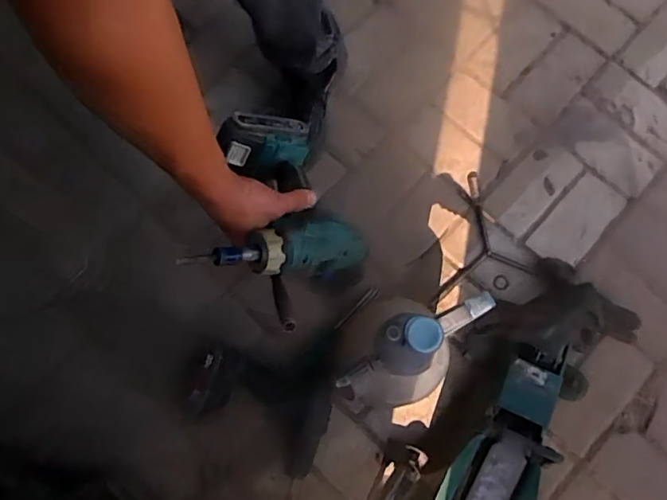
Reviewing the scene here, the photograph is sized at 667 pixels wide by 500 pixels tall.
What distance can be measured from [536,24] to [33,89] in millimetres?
971

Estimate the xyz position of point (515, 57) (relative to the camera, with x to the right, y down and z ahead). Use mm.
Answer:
(347, -367, 1022)

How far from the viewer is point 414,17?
1037 mm

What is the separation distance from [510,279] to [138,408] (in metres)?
0.64

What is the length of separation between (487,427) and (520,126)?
21.72 inches

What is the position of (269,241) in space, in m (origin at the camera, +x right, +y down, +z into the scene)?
(-0.062, -0.008, 0.519)

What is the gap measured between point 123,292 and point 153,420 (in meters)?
0.21

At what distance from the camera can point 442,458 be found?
31.28 inches

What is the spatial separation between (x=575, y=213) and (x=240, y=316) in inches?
23.75

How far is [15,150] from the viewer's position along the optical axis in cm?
99.4

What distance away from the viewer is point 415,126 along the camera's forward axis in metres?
0.99

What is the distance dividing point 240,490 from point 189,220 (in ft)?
1.45

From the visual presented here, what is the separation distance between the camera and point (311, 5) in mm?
692

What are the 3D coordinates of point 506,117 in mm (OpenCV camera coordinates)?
(320, -245, 989)

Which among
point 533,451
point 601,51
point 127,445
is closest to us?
point 533,451

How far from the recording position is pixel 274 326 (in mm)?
861

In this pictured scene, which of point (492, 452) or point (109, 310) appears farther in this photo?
point (109, 310)

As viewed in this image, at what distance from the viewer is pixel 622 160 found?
0.95 meters

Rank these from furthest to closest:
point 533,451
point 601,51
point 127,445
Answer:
1. point 601,51
2. point 127,445
3. point 533,451

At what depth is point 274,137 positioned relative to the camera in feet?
2.06

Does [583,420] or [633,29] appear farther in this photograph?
[633,29]

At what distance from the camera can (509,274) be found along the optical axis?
89.6cm

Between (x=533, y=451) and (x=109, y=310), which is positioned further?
(x=109, y=310)
